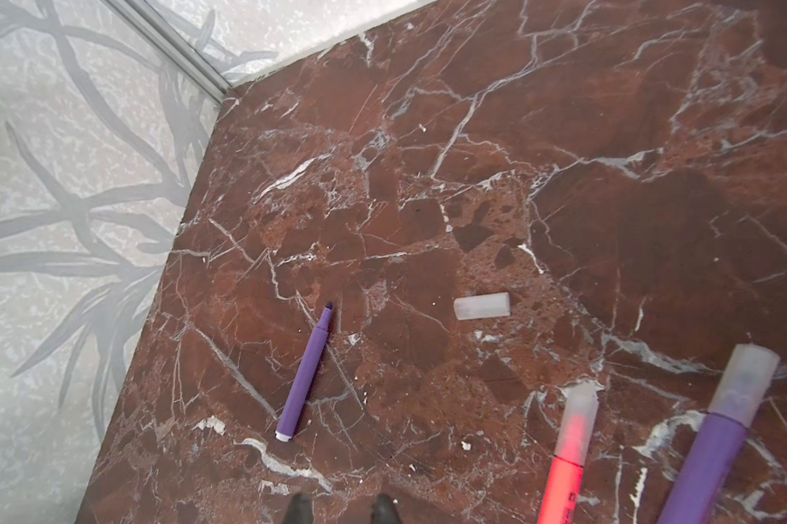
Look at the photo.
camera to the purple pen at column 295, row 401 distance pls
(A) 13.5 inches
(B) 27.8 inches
(A) 13.5 inches
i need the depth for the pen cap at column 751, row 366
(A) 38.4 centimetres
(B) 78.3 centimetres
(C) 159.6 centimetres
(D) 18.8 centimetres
(D) 18.8 centimetres
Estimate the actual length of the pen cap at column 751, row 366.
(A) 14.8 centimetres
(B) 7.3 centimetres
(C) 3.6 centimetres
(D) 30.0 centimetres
(C) 3.6 centimetres
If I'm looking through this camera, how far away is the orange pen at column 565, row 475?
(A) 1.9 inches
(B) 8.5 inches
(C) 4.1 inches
(B) 8.5 inches
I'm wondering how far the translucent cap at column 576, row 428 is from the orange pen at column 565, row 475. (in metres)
0.026 metres
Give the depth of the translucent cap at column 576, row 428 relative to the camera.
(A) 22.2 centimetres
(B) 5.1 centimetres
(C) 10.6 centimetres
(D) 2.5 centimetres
(A) 22.2 centimetres
